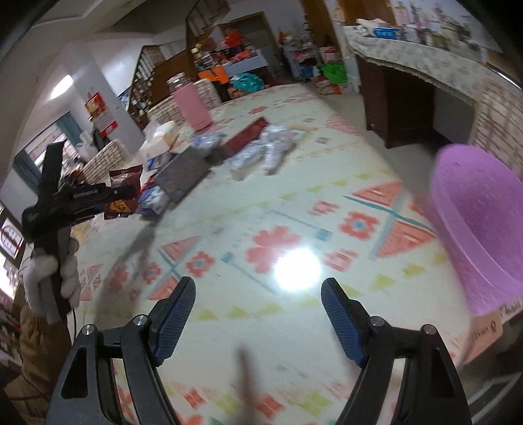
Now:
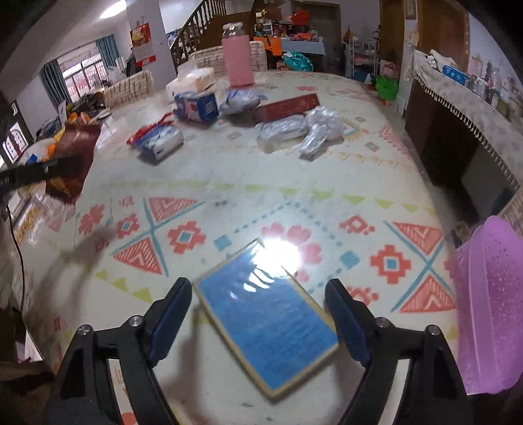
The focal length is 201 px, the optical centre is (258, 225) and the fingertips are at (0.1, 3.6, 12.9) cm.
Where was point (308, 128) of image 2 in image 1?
[266, 148]
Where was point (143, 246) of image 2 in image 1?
[170, 282]
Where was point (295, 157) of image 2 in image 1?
[262, 175]
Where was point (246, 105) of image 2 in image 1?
[211, 147]
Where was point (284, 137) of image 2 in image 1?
[249, 163]
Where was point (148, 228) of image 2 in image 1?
[169, 268]
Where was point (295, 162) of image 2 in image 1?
[263, 179]
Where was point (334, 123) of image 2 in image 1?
[284, 135]
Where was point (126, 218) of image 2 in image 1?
[148, 268]
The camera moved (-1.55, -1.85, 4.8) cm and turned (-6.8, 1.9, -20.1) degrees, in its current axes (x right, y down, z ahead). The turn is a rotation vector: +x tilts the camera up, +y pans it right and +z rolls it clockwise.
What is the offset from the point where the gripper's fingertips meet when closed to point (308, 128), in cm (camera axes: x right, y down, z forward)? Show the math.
Match in image 1: (266, 148)
Lens distortion: too large to triangulate
Estimated depth ≈ 22.0 cm
Right of the camera ≈ 6.2 cm
Down from the camera ≈ -11.9 cm
From the fingertips = (right, down, depth) − fingertips = (6.2, -11.9, 22.0) − (0.1, 3.6, 12.9) = (6.1, -15.5, 9.1) cm
Is that point where the fingertips would close? no
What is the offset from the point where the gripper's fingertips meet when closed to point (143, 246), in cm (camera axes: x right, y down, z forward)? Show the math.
Match in image 1: (170, 282)
Lens distortion: large, but it has little effect on this depth
Without the rotation = (170, 282) rotated by (6.8, -1.9, 20.1) degrees = (153, 224)
Parallax in y = 224 − 246 = -22 px
Pixels from centre = 224 − 225 = -1 px
Depth = (focal length × move down − pixels from centre × move ahead) / parallax = (201 × (-1.85) − (-1) × 4.8) / (-22) = (-371.85 − (-4.8)) / (-22) = -367.05 / (-22) = 16.7 cm
Right of the camera ≈ -10.8 cm
Down from the camera ≈ 2.0 cm
From the fingertips = (right, down, depth) − fingertips = (-10.8, 2.0, 16.7) − (0.1, 3.6, 12.9) = (-10.9, -1.6, 3.8) cm
Is that point where the fingertips would close? no
